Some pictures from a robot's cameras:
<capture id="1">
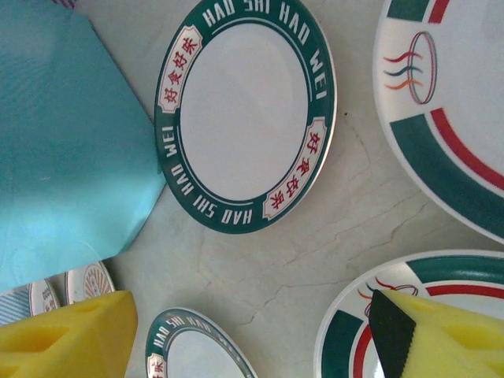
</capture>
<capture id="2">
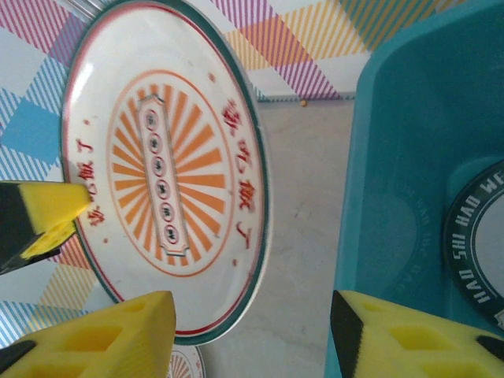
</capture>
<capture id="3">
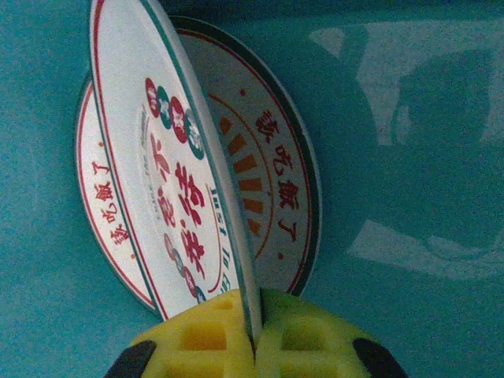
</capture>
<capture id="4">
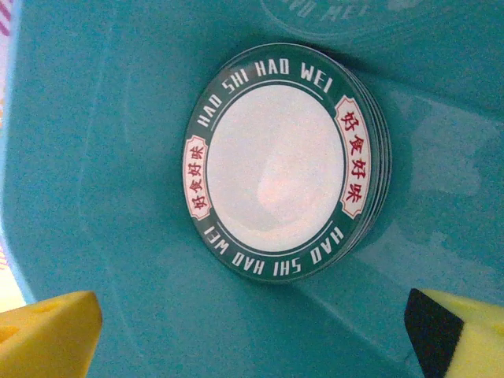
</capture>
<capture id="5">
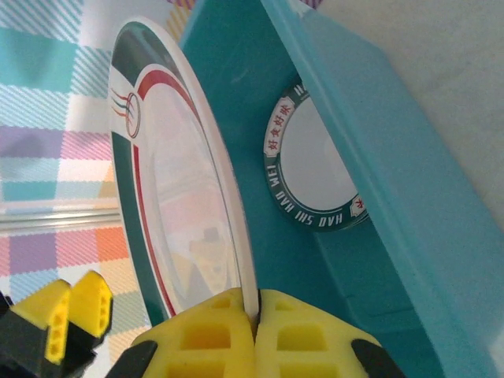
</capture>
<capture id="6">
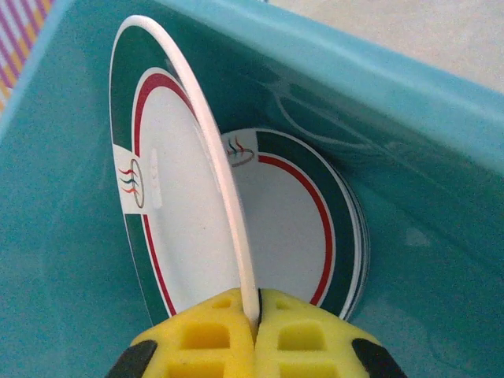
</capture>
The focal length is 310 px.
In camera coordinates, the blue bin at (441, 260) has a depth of eight inches.
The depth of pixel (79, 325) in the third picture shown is eight inches.
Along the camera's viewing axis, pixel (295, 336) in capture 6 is three inches out.
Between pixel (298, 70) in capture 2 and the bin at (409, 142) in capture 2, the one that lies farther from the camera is pixel (298, 70) in capture 2.
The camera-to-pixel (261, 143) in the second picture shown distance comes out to four inches.
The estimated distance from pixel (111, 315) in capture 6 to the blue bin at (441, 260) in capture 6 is nine inches.
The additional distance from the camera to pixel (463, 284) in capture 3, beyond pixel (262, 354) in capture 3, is three inches.
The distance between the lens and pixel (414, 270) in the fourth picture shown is nine inches.
